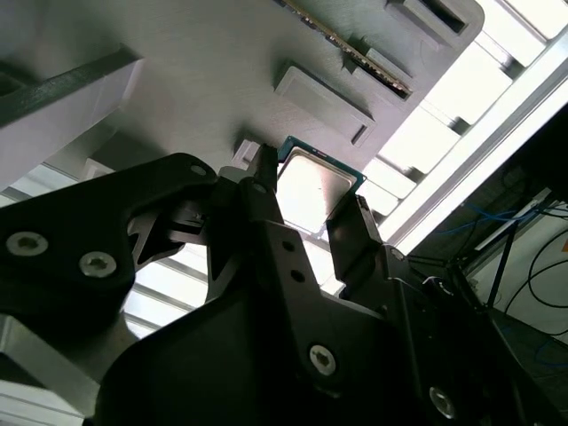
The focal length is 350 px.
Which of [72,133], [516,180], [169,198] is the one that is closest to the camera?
[169,198]

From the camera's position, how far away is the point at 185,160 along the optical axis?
0.110 meters

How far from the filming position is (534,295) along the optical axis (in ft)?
4.256

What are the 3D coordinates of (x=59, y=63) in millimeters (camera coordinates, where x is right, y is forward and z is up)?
(-123, 190, 81)

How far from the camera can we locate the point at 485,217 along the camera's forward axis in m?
1.276

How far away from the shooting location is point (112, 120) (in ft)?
0.678

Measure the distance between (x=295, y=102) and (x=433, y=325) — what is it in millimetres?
139

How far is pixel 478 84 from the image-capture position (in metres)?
0.201

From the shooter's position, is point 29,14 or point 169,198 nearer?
point 169,198

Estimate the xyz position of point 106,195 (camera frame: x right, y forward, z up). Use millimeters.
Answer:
(-42, 83, 4)

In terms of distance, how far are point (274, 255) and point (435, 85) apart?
0.538 feet

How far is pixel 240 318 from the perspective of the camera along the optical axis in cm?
7.2

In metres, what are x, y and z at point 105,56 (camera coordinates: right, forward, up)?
(-0.096, 0.187, 0.083)

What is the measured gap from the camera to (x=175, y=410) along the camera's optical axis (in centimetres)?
5.2

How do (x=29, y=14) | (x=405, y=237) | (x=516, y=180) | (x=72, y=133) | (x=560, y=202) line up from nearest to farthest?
1. (x=72, y=133)
2. (x=29, y=14)
3. (x=405, y=237)
4. (x=560, y=202)
5. (x=516, y=180)

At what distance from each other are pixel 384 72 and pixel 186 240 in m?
0.125

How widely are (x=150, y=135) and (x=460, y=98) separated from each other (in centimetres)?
18.6

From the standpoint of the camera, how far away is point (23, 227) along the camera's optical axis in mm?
65

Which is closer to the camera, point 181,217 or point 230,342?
point 230,342

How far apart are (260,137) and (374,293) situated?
13.3 cm

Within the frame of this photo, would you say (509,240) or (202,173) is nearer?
(202,173)

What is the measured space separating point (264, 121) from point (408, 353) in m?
0.160

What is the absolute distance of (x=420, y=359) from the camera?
73mm
